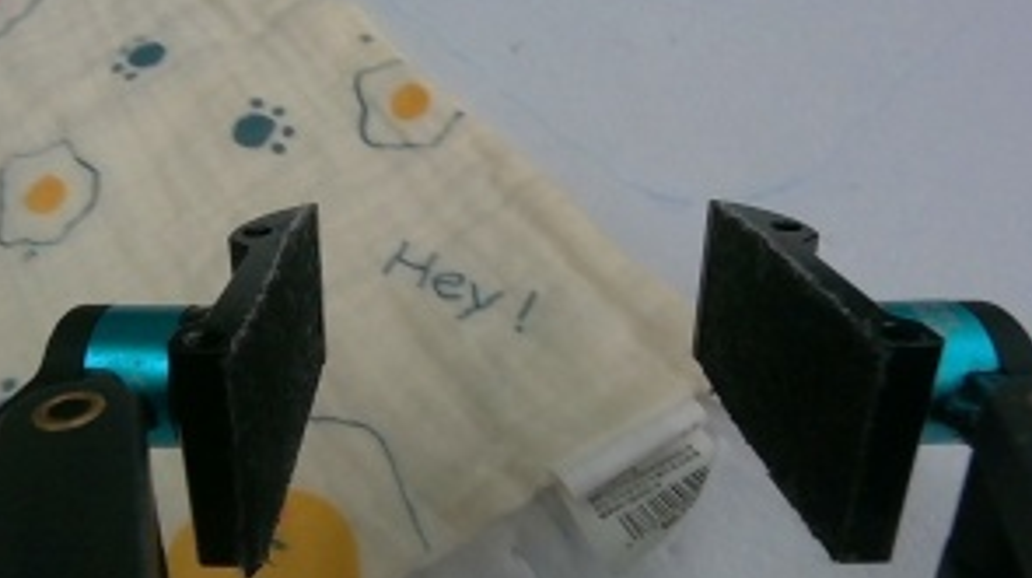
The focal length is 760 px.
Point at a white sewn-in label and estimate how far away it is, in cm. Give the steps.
Position in the image: (631, 485)
Endpoints: (581, 524), (711, 448)
Size in the image = √((711 - 581)² + (524 - 448)²) = 151 px
Real size ≈ 2.8 cm
Depth = focal length × real size / size in the image = 760 × 2.8 / 151 = 14.1 cm
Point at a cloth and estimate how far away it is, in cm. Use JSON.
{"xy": [33, 68], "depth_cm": 21.0}
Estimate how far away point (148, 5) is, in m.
0.22
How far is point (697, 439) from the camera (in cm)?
14.0
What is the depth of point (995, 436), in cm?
6.2
